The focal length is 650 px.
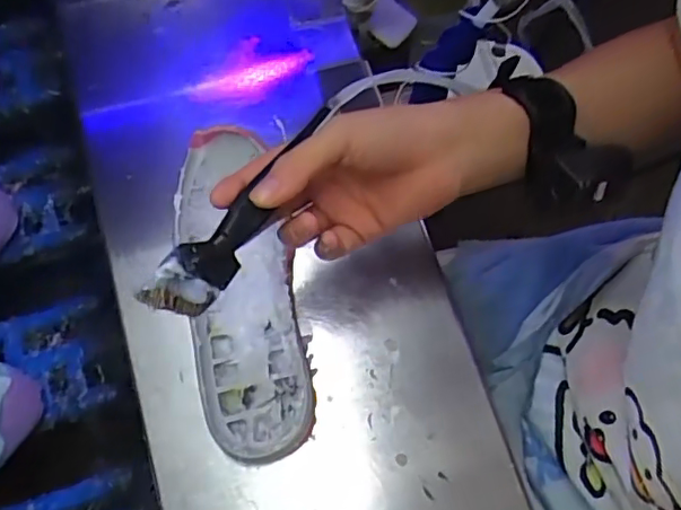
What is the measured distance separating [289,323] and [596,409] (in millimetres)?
220

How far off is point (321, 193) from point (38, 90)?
34.0 centimetres

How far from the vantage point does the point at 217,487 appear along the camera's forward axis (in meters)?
0.44

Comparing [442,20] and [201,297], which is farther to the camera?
[442,20]

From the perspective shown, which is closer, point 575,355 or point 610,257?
point 575,355

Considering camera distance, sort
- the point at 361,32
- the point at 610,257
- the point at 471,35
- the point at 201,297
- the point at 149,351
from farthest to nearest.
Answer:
the point at 361,32 > the point at 610,257 > the point at 149,351 > the point at 471,35 > the point at 201,297

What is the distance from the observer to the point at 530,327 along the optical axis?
22.41 inches

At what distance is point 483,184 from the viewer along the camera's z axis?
374 mm

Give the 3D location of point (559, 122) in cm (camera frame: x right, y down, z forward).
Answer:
(13.0, -7.9, 38.3)

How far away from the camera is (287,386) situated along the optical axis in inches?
17.52

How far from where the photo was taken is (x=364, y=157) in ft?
1.11

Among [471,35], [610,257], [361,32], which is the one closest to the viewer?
[471,35]

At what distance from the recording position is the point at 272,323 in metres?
0.46

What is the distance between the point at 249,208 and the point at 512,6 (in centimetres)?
18.9

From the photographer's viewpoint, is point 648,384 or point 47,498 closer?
point 648,384

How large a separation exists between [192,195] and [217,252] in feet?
0.63

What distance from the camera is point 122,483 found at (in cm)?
48.6

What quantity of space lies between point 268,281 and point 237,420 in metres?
0.10

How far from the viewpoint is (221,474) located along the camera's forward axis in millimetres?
447

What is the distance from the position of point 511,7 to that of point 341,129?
0.13 m

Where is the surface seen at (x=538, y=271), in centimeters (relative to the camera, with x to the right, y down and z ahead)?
(17.8, 1.5, 58.2)

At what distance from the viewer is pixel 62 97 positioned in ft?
1.90

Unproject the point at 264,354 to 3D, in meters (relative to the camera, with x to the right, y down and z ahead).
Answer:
(-0.053, 0.070, 0.455)
